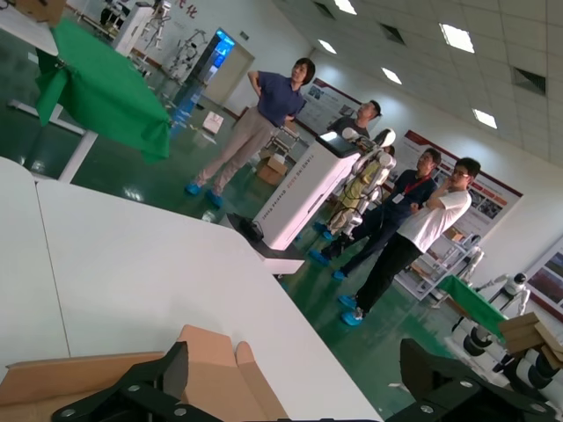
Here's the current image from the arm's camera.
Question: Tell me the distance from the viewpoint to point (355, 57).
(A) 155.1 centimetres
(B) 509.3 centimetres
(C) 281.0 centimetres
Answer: B

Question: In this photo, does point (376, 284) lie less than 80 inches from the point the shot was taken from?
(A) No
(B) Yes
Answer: A

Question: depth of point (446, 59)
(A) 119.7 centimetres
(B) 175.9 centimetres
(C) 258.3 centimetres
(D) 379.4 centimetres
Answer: D

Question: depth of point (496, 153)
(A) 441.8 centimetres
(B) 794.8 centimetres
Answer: A

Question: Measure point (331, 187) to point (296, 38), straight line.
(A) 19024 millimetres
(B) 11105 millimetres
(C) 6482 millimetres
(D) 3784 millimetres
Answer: D

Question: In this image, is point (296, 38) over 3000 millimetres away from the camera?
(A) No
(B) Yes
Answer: B

